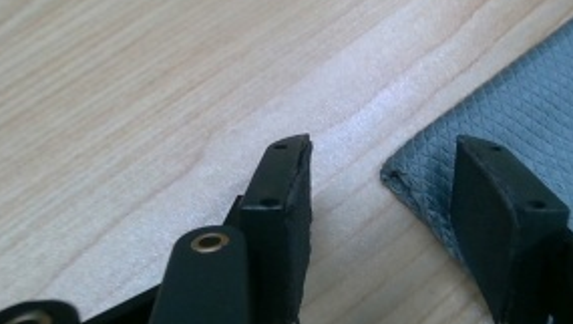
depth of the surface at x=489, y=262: 7 centimeters
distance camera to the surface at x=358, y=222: 11 centimeters
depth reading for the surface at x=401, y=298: 10 centimeters
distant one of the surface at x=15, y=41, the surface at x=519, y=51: The surface at x=15, y=41
